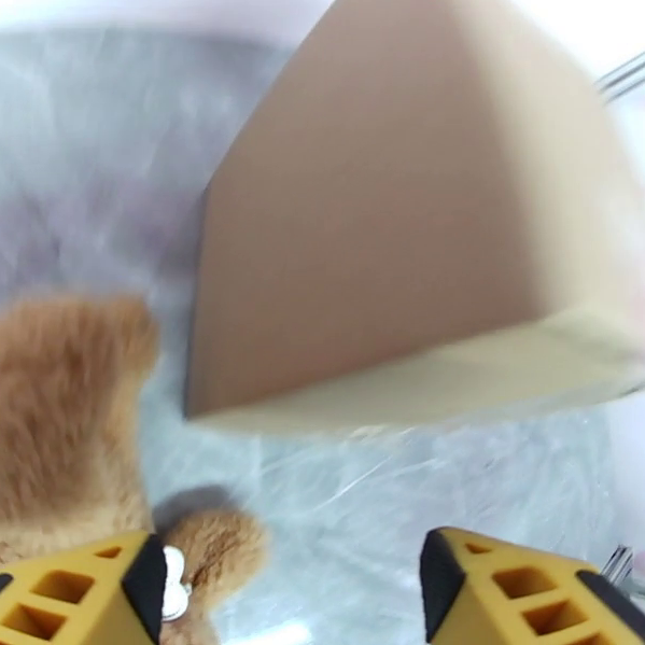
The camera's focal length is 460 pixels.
Q: For the brown teddy bear at (x=9, y=463) to come late in a sideways sweep across the picture, which side should the sweep start on, left or right?
Options: right | left
A: right
Q: With x growing to the right, is centre_x minus the brown teddy bear at (x=9, y=463)'s x less than zero?
Options: no | yes
A: no
